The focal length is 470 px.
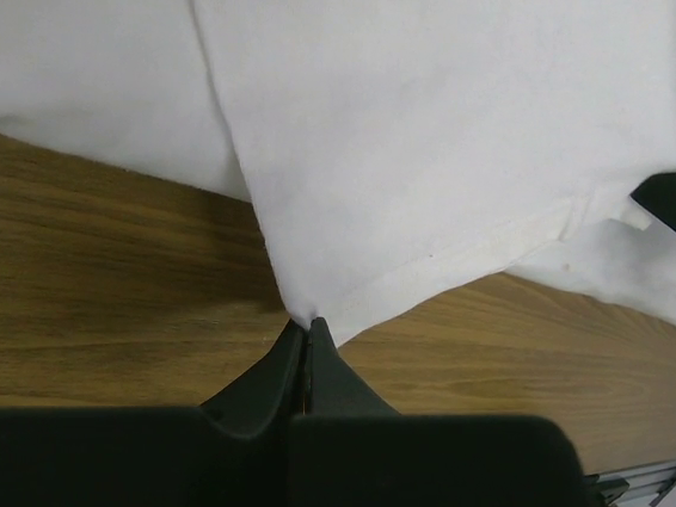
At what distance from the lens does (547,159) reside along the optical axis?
169mm

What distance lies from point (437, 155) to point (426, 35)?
0.035 m

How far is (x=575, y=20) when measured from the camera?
0.149 m

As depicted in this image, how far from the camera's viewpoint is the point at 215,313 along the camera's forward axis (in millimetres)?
150

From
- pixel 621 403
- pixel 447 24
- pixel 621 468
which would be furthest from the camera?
pixel 621 468

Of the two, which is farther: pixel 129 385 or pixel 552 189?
pixel 552 189

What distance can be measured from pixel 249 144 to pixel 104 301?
2.39 inches

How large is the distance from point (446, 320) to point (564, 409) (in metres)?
0.196

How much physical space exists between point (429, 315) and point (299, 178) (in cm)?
10.2

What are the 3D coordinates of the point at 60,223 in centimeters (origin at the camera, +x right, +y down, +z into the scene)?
(-6.9, -0.7, 11.4)

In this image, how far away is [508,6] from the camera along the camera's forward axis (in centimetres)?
13.6

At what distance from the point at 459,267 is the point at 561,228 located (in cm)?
5.1

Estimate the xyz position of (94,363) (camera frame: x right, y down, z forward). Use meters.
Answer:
(-0.074, 0.033, 0.138)

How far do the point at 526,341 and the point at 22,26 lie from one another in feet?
0.841

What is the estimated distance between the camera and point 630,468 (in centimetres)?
54.1

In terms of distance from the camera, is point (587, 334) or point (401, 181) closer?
point (401, 181)

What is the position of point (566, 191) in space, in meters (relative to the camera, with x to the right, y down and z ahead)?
(0.088, -0.024, 0.181)

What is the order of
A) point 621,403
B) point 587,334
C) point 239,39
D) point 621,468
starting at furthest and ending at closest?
point 621,468 > point 621,403 > point 587,334 > point 239,39

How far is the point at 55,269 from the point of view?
0.119m

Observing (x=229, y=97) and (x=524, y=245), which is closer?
(x=229, y=97)

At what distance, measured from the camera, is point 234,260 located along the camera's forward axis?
5.65 inches

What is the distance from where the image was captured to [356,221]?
0.145 meters

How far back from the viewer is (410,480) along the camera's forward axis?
0.031m
